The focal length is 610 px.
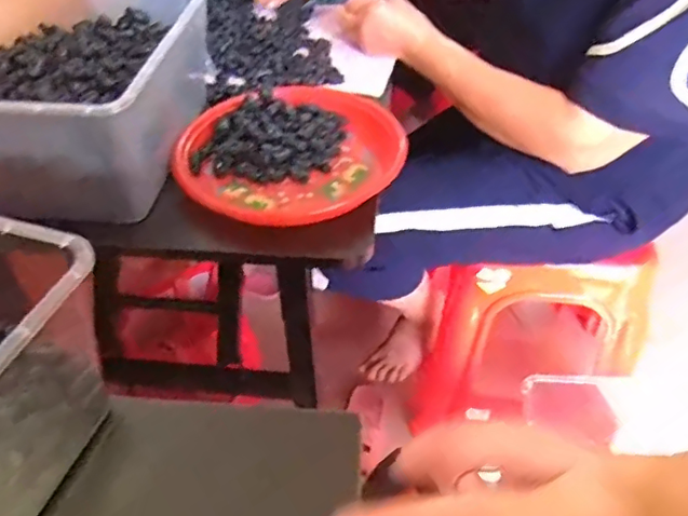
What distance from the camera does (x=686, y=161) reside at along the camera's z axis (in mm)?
794

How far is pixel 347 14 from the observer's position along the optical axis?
0.838 meters

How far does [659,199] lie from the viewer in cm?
84.8

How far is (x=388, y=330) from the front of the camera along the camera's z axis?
4.121 ft

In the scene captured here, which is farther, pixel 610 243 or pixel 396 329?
pixel 396 329

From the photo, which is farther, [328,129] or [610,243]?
[610,243]

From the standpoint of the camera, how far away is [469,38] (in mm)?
1131

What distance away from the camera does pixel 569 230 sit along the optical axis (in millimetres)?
902

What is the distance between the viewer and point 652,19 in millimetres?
698

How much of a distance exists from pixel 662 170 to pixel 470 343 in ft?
1.450

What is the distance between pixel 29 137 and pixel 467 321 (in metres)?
0.794

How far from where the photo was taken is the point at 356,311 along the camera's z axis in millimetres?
1262

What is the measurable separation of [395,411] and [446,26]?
776mm

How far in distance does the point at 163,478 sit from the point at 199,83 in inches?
19.69

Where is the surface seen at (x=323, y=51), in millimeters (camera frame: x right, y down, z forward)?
(-30, -294, 873)

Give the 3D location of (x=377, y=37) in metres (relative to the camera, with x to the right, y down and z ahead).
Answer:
(0.045, -0.298, 0.834)

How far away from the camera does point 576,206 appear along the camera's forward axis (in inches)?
34.52

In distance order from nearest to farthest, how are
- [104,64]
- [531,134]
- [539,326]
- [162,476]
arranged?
[162,476] → [104,64] → [531,134] → [539,326]

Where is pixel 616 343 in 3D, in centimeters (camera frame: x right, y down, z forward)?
(46.6, 14.7, 108.1)

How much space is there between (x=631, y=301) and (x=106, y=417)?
870 mm

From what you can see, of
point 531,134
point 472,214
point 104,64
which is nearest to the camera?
point 104,64

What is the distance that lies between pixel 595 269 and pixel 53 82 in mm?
817

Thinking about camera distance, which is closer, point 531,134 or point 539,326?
point 531,134
